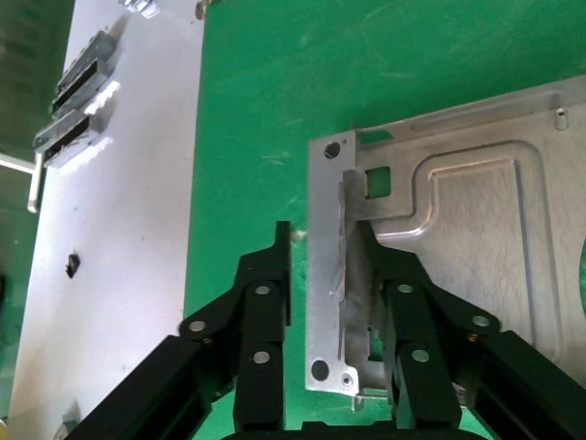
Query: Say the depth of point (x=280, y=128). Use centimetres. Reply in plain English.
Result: Point (x=280, y=128) is at a depth of 24.9 cm.
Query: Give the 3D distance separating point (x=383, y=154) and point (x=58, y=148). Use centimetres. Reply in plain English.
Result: Between point (x=383, y=154) and point (x=58, y=148), the distance is 58.2 cm.
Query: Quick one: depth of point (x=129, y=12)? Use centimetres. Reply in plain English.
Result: The camera is separated from point (x=129, y=12) by 60.9 cm.
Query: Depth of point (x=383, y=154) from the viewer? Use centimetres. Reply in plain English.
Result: In this image, the depth of point (x=383, y=154) is roughly 20.6 cm.
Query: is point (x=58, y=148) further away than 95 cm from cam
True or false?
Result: false
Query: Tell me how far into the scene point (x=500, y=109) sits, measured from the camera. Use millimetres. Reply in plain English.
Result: From where the picture was taken, point (x=500, y=109) is about 177 mm away.
